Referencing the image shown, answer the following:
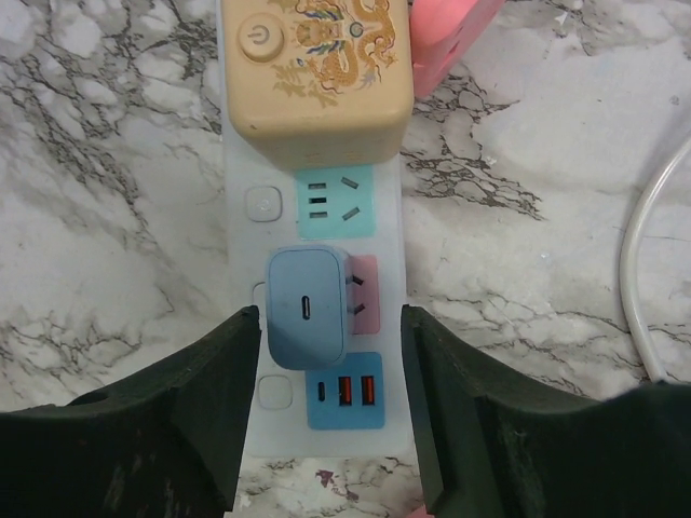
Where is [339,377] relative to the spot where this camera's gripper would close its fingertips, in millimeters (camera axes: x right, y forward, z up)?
(2, 36, -31)

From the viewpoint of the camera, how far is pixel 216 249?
0.220m

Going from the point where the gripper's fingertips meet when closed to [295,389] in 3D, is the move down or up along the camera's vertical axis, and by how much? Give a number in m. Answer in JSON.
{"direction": "down", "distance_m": 0.037}

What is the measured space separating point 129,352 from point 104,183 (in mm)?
91

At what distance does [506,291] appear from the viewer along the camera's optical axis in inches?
8.16

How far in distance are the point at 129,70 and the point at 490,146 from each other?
0.629 ft

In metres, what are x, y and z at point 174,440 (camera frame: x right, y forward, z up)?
(-0.031, 0.075, -0.032)

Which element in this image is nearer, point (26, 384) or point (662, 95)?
point (662, 95)

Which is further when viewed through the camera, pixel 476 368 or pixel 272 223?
pixel 272 223

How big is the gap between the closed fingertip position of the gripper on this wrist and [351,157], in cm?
6.1

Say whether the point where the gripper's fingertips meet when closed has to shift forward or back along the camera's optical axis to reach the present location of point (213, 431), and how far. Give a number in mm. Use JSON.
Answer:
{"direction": "back", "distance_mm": 52}

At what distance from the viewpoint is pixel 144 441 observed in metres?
0.064

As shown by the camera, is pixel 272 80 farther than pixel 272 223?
No

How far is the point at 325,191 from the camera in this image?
18.4cm

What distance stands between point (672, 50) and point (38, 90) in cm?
32.2

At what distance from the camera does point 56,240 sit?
22.8cm

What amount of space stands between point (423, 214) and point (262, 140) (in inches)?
4.03

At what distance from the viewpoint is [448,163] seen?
20.8 cm

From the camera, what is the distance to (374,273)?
7.19 inches

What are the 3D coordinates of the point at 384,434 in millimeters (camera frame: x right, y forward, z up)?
(16, 184, -75)

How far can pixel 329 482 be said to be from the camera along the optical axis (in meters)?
0.219

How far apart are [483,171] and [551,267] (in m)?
0.057

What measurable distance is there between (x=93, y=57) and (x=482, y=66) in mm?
203

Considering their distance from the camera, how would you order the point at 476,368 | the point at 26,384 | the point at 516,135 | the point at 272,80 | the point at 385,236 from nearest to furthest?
the point at 476,368 < the point at 272,80 < the point at 385,236 < the point at 516,135 < the point at 26,384

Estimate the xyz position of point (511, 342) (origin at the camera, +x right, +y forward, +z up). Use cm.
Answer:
(8.0, 20.8, -4.0)

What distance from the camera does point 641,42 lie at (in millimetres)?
198

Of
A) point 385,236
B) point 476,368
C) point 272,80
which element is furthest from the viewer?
point 385,236
